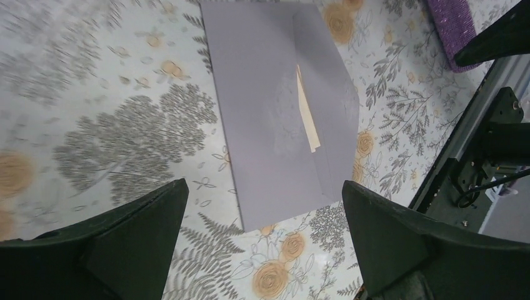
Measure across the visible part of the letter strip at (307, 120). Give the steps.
Real span ≈ 7.7 cm
Edge pixels: (296, 79), (315, 148)
Apparent span = sqrt((315 - 296)^2 + (148 - 79)^2) = 72 px
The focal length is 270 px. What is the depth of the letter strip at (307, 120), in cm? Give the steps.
Distance from the camera = focal length * real span / apparent span = 270 * 7.7 / 72 = 28.9 cm
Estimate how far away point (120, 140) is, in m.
0.218
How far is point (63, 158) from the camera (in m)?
0.203
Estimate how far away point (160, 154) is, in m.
0.231
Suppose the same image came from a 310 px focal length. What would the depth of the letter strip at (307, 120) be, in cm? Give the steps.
Distance from the camera = focal length * real span / apparent span = 310 * 7.7 / 72 = 33.2 cm
